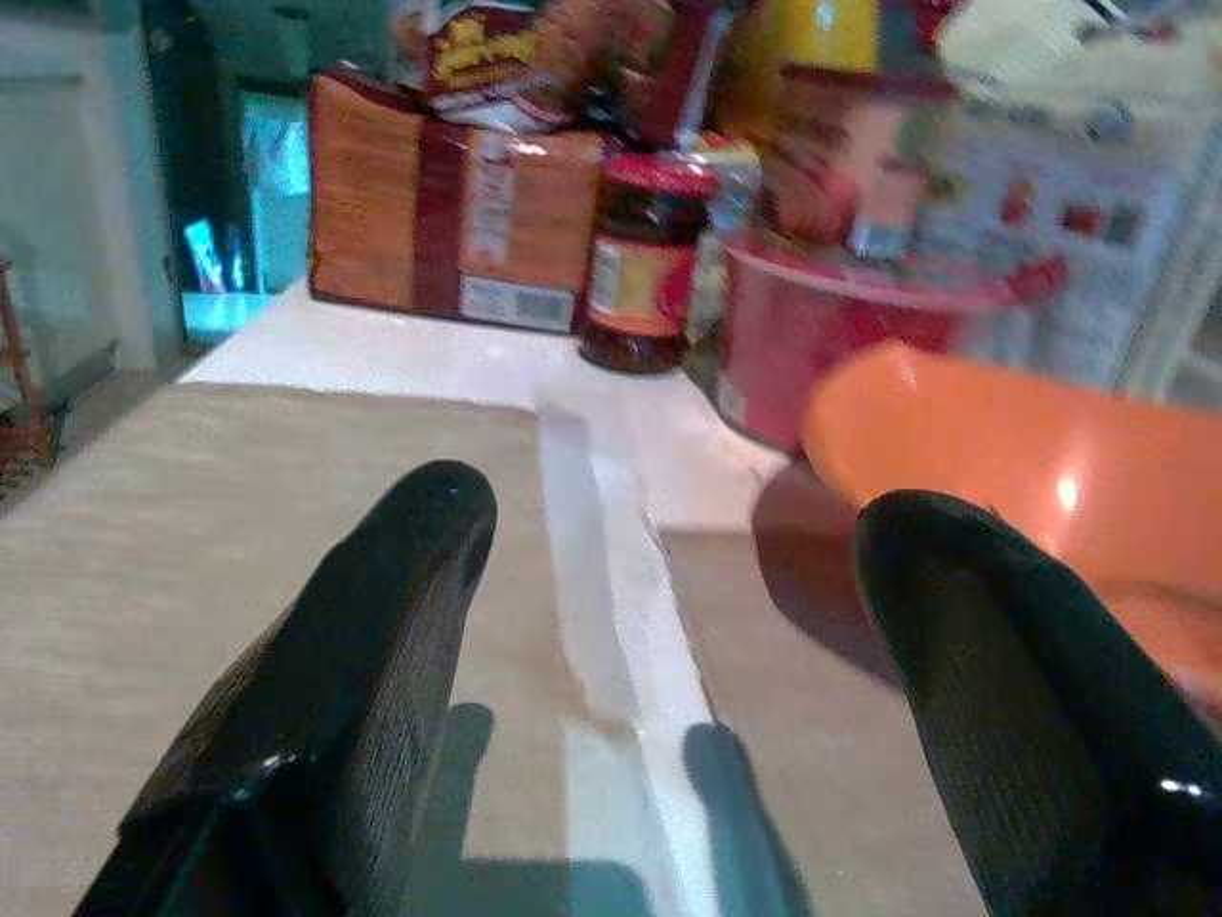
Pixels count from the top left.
Operator: The jar seen at (652, 199): how wide?
Robot: 5.1 centimetres.
Operator: I'd like the real length of the jar seen at (652, 199), please.
Robot: 11.1 centimetres.
